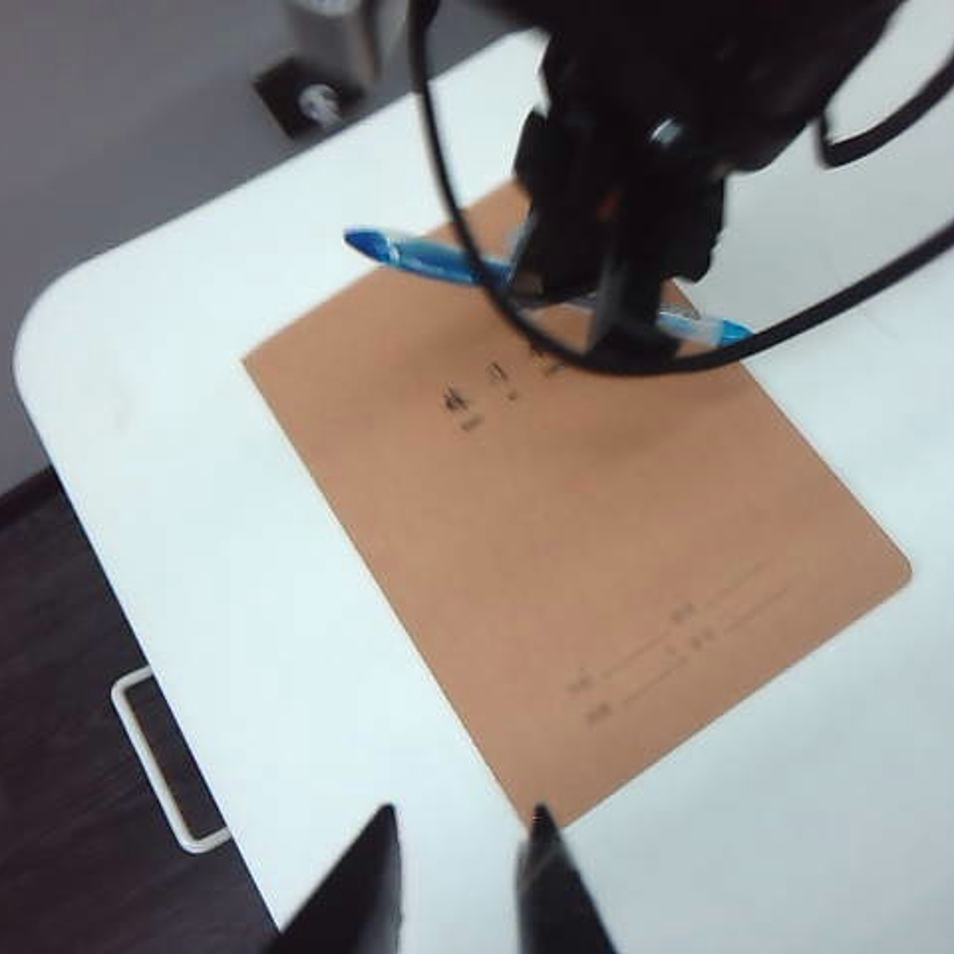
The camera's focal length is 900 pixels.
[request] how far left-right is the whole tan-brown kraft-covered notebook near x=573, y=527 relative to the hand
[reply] right by 1.7 cm
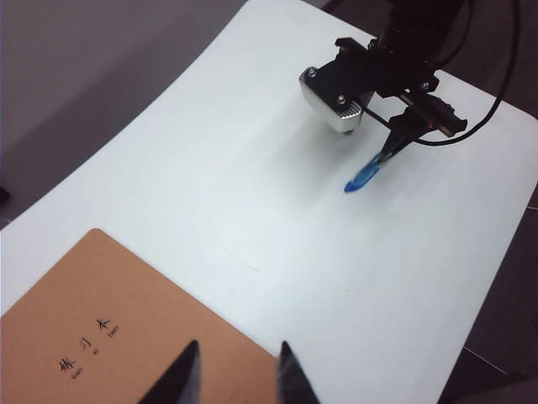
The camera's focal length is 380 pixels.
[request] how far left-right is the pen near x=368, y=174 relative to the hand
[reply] right by 11.2 cm
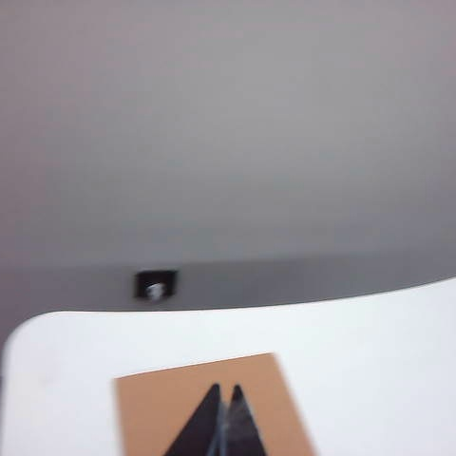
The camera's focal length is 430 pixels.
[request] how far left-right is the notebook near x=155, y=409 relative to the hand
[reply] left by 10.3 cm
